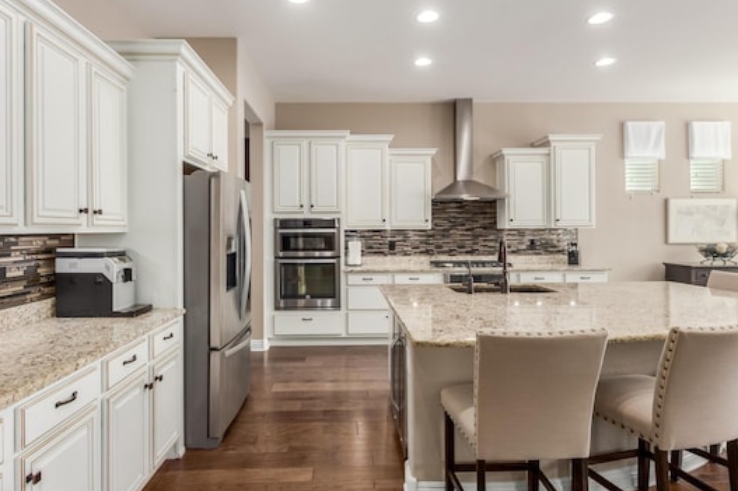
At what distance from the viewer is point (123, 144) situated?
2504mm

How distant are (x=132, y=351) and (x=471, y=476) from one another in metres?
1.66

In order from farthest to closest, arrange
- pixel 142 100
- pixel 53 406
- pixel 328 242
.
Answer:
pixel 328 242, pixel 142 100, pixel 53 406

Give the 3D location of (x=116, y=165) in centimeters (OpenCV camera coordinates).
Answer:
(-139, -44, 243)

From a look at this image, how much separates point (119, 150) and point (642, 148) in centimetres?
587

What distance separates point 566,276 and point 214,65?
171 inches

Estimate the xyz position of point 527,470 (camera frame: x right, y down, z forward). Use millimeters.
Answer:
(714, 1020, 2092)

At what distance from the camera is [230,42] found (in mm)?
3709

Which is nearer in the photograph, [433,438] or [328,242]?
[433,438]

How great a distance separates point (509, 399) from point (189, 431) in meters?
1.99

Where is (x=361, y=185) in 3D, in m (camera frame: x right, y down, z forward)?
(-0.09, -0.72, 5.32)

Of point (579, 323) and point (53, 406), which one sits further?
point (579, 323)

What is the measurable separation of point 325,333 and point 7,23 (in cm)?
404

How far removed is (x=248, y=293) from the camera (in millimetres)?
3240

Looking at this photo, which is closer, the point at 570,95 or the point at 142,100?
the point at 142,100

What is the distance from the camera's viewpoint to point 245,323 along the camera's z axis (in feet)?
10.6

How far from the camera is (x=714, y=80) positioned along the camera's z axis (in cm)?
507

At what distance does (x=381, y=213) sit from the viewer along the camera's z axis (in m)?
5.36

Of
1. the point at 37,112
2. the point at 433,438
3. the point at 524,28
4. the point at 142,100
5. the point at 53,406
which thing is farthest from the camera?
the point at 524,28

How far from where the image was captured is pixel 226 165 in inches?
140

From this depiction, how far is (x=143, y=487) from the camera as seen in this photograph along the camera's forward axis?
2.27m

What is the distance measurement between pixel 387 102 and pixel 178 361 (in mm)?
4209

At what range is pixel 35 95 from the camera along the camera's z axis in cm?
177
